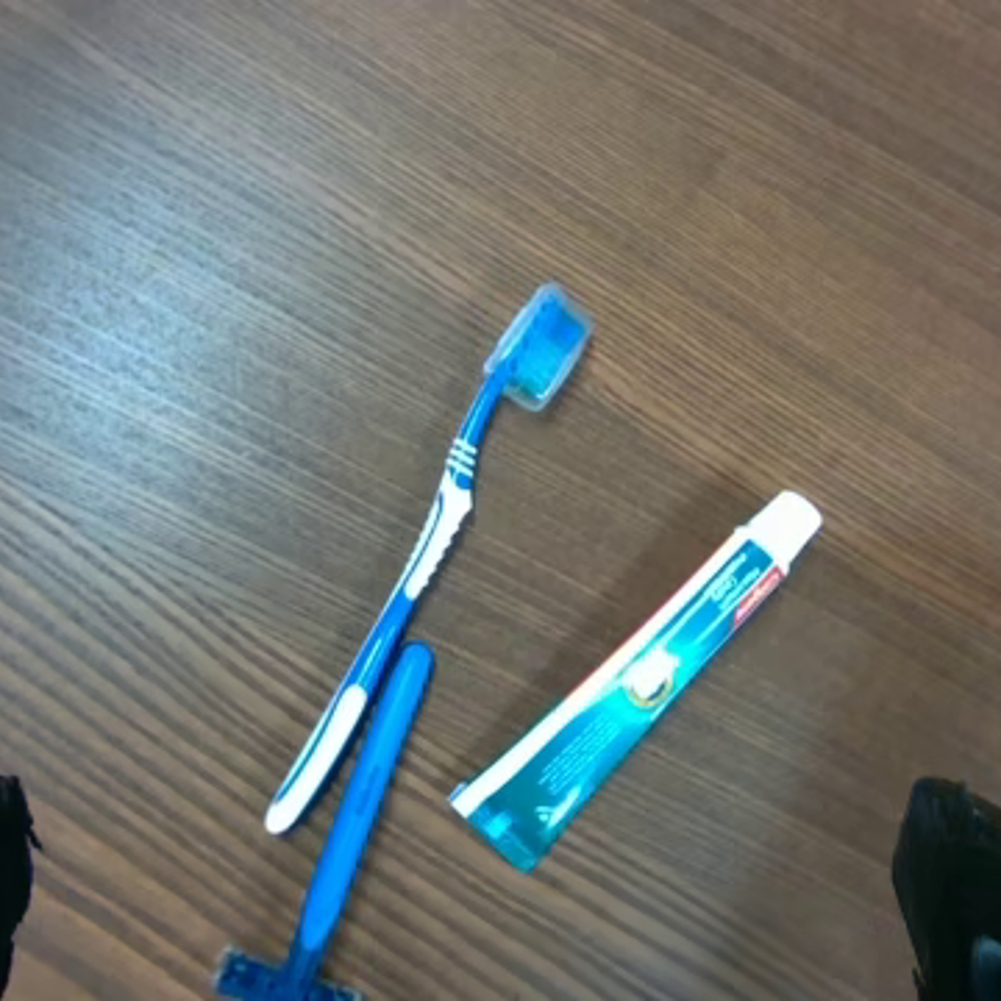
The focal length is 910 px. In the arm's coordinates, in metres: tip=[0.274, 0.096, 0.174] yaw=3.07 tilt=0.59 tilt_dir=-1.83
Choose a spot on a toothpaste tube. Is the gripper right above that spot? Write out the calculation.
Toothpaste tube: at (518, 804)
Where the gripper would land: (391, 688)
Error right in the image ~ 0.039 m
Error up in the image ~ -0.035 m
Image right, in the arm's axes = (cos(yaw), sin(yaw)) = (cos(3.07), sin(3.07)) = (-0.997, 0.072)
Image up, in the arm's axes = (-sin(yaw), cos(yaw)) = (-0.072, -0.997)
Move = error right * image right + error up * image up = 0.039 * (-0.997, 0.072) + (-0.035) * (-0.072, -0.997) = (-0.036, 0.038) m
New position = tip + move = (0.274, 0.096) + (-0.036, 0.038) = (0.238, 0.134) m
Length of the move = sqrt((-0.036)**2 + 0.038**2) = 0.052 m
Lined up (within 0.02 m)? 0.052 >= 0.02, so no
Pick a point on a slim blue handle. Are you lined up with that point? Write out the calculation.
Slim blue handle: at (371, 777)
Where the gripper would land: (391, 688)
Error right in the image ~ -0.006 m
Error up in the image ~ -0.026 m
Image right, in the arm's axes = (cos(yaw), sin(yaw)) = (cos(3.07), sin(3.07)) = (-0.997, 0.072)
Image up, in the arm's axes = (-sin(yaw), cos(yaw)) = (-0.072, -0.997)
Move = error right * image right + error up * image up = -0.006 * (-0.997, 0.072) + (-0.026) * (-0.072, -0.997) = (0.008, 0.025) m
New position = tip + move = (0.274, 0.096) + (0.008, 0.025) = (0.282, 0.121) m
Length of the move = sqrt(0.008**2 + 0.025**2) = 0.026 m
Lined up (within 0.02 m)? 0.026 >= 0.02, so no
